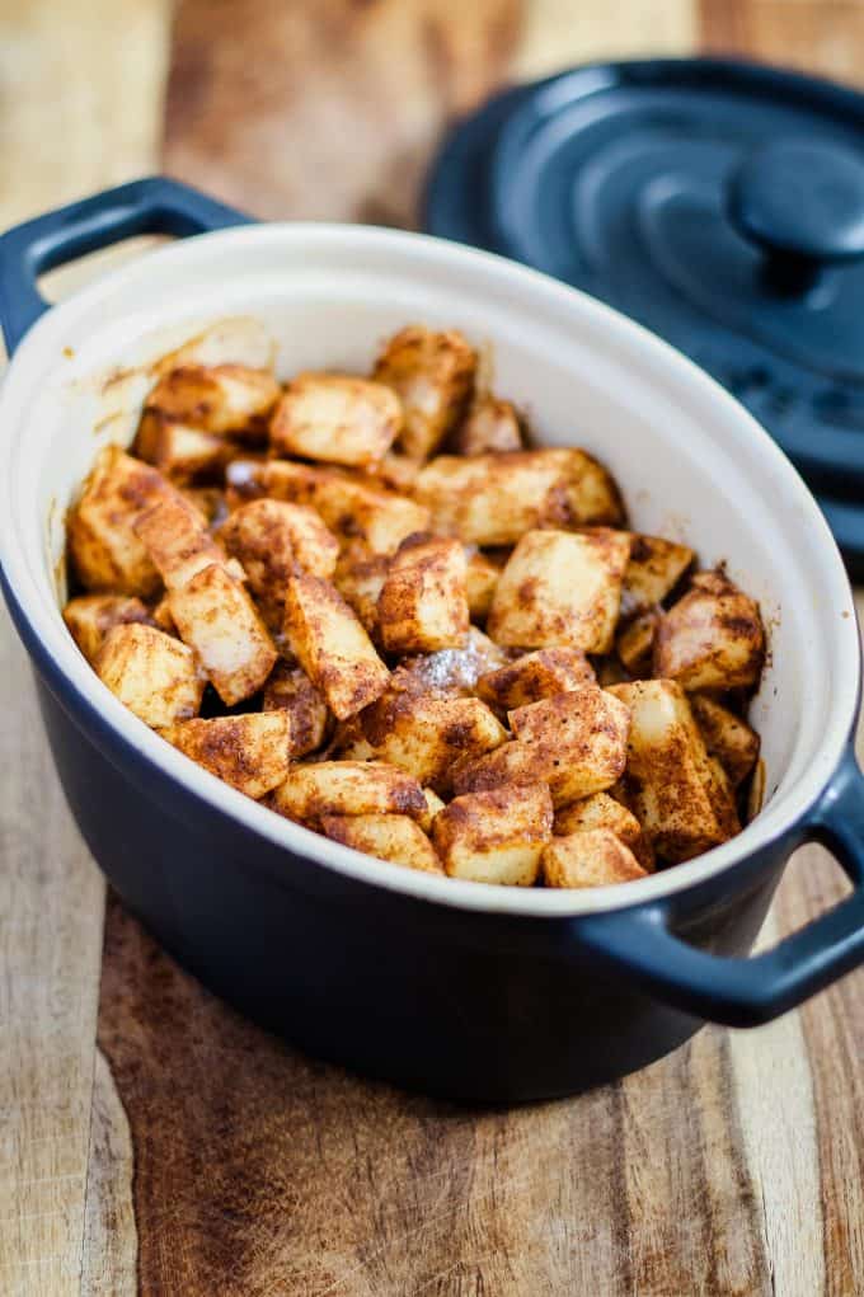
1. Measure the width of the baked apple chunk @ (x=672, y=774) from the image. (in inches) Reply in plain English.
It's about 0.6 inches across.
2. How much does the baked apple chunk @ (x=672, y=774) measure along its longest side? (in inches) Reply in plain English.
About 1.2 inches.
